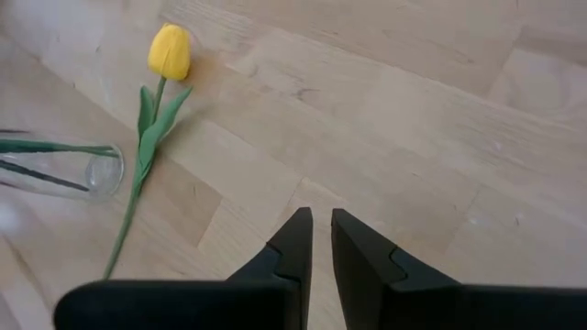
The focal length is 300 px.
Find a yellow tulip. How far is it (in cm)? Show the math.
Position in the image: (170, 50)
Endpoints: (165, 78), (177, 25)
Size in pixels = sqrt((177 - 165)^2 + (78 - 25)^2) = 54 px
Real size: about 4.5 cm
Depth = focal length * real size / size in pixels = 300 * 4.5 / 54 = 25.0 cm
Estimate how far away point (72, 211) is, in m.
0.304
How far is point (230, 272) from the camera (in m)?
0.222
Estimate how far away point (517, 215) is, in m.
0.161
